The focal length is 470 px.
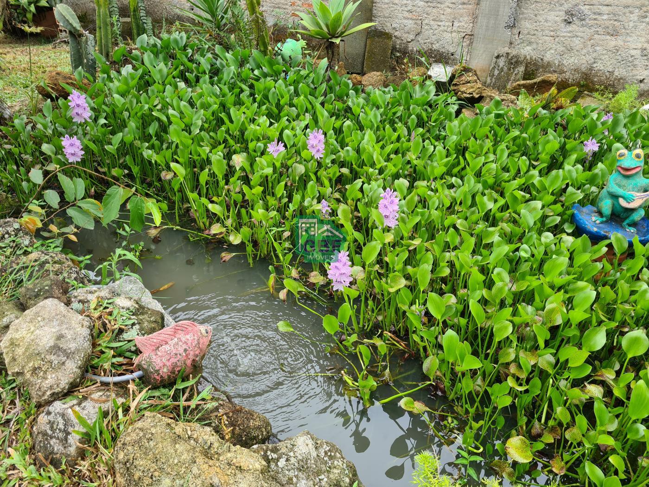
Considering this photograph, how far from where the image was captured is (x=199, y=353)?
6.59 ft

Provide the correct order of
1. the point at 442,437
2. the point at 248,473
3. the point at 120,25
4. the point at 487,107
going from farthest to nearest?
the point at 120,25 > the point at 487,107 > the point at 442,437 > the point at 248,473

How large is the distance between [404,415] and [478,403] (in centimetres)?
35

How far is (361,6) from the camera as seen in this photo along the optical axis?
5.78 meters

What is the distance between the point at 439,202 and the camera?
280 centimetres

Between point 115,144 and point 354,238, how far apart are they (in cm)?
180

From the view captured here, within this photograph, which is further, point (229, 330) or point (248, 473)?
point (229, 330)

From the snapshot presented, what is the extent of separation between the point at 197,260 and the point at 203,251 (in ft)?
0.36

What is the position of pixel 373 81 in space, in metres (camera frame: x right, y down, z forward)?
(0.54, -1.76, 5.11)

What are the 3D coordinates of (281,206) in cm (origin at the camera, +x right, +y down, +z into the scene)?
(-30, -25, 323)

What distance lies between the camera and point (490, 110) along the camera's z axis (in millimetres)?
3812

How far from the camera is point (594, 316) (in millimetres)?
2051

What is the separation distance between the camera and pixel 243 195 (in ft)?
11.4

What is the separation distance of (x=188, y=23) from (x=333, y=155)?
13.1ft

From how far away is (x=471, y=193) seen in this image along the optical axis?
9.23ft

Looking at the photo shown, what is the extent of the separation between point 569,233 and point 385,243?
1149 mm

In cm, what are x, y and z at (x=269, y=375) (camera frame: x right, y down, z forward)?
(-27, 65, 230)

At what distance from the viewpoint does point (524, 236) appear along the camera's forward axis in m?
2.45

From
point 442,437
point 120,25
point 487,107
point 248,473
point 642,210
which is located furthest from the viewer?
point 120,25

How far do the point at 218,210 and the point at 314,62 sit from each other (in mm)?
3185

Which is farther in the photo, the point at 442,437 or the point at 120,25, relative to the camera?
the point at 120,25

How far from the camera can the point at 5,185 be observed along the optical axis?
3.28 m

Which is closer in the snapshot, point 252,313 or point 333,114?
point 252,313
